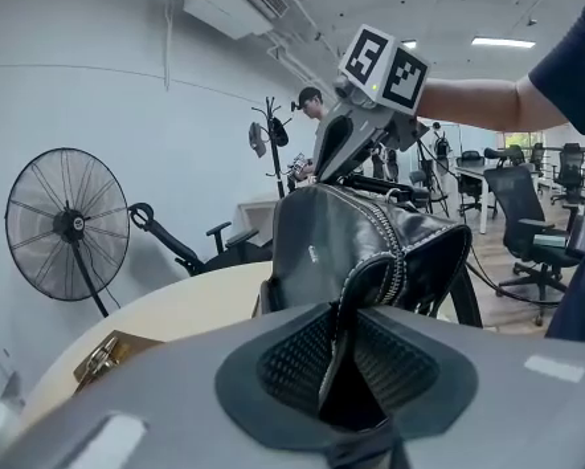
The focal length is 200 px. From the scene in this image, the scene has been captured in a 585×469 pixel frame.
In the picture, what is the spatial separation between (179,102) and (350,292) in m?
2.279

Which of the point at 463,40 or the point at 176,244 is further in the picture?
the point at 463,40

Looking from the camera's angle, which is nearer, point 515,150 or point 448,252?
point 448,252

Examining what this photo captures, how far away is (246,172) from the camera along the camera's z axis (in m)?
2.527

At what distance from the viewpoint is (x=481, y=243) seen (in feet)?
5.765

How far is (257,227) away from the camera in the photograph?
8.905 feet

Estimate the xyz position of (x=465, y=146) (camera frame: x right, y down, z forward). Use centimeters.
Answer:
(331.3, -168.2, 271.9)

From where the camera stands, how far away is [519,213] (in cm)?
77.9

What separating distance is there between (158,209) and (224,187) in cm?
80.4

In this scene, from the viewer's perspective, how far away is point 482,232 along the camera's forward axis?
6.313 ft

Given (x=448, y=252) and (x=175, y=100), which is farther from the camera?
(x=175, y=100)

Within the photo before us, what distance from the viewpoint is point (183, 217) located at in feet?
5.986

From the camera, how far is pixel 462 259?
0.333 ft

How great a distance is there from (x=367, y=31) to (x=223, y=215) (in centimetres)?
226.6

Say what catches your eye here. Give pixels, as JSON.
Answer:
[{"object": "bag", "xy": [348, 247]}]

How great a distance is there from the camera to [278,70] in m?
2.858

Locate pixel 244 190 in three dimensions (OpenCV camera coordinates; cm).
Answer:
(-61.7, -54.6, 250.5)

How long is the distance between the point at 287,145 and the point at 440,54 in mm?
4034
